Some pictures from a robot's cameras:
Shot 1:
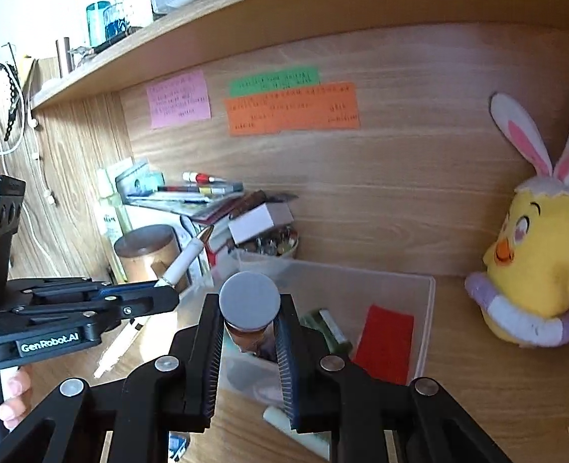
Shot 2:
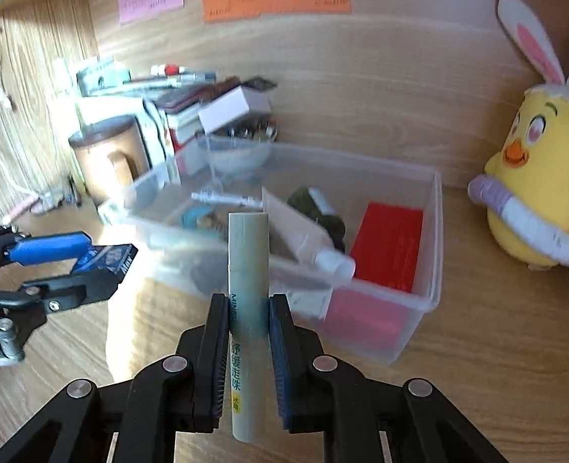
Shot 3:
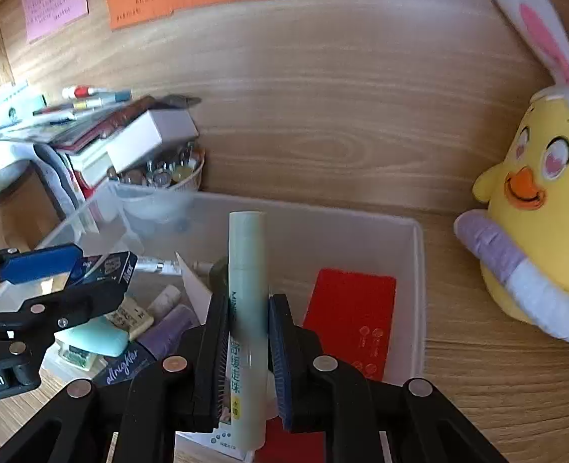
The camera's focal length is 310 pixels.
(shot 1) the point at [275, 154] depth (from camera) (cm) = 46.3
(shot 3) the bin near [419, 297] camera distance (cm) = 14.4
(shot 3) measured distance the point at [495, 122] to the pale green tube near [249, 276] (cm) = 27.2
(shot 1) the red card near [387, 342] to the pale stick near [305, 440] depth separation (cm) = 6.8
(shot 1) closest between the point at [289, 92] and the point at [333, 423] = point at [333, 423]
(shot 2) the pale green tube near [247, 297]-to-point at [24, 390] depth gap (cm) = 4.9
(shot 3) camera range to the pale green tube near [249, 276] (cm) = 11.5
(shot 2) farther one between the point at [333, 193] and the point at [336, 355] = point at [333, 193]
